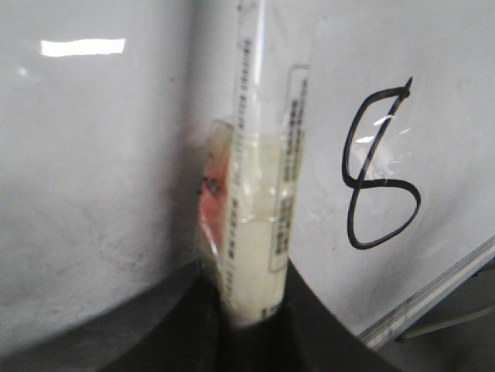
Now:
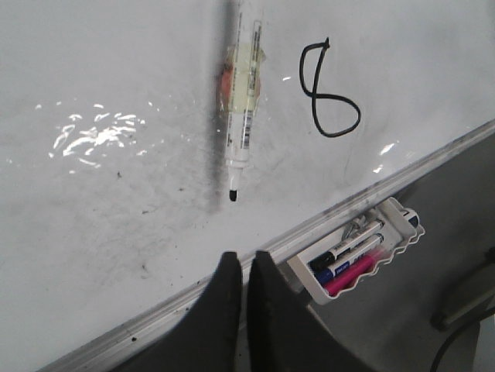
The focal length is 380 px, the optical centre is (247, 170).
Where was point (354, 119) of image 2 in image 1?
[409, 214]
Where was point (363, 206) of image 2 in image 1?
[383, 340]
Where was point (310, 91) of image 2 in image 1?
[355, 176]
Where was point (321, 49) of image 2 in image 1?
[394, 99]
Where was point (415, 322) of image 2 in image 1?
hidden
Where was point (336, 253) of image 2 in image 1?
hidden
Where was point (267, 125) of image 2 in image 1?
hidden
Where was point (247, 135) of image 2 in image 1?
hidden
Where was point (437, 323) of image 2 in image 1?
hidden
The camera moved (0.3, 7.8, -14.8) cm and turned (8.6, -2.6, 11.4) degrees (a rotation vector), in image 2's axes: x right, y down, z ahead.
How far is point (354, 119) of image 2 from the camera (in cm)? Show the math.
In image 1: (409, 214)
Lens distortion: small
With the camera's turn undone = (409, 214) rotated by (-8.6, 2.6, -11.4) degrees = (445, 238)
Parallax in y = 238 − 119 = 119 px
Pixels from centre = 238 − 170 = 68 px
Depth = (focal length × move down − pixels from centre × move ahead) ÷ parallax = (380 × 7.8 − 68 × (-14.8)) ÷ 119 = (2964 − (-1006.4)) ÷ 119 = 3970.4 ÷ 119 = 33.4 cm
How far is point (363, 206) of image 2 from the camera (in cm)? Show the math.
In image 1: (383, 340)
Lens distortion: small
With the camera's turn undone = (383, 340) rotated by (-8.6, 2.6, -11.4) degrees = (455, 382)
Parallax in y = 382 − 206 = 176 px
Pixels from centre = 382 − 170 = 212 px
Depth = (focal length × move down − pixels from centre × move ahead) ÷ parallax = (380 × 7.8 − 212 × (-14.8)) ÷ 176 = (2964 − (-3137.6)) ÷ 176 = 6101.6 ÷ 176 = 34.7 cm
